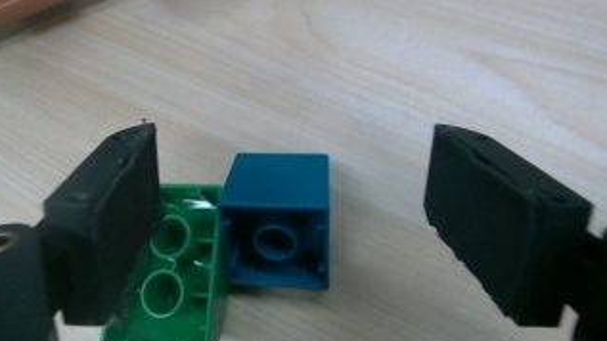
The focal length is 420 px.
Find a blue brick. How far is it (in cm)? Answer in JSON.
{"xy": [276, 219], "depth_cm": 12.2}
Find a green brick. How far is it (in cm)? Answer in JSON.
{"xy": [169, 286], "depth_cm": 12.5}
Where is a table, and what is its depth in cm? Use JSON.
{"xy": [466, 18], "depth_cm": 16.4}
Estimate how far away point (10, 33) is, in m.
0.19
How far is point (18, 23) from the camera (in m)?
0.19
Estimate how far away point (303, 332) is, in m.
0.13
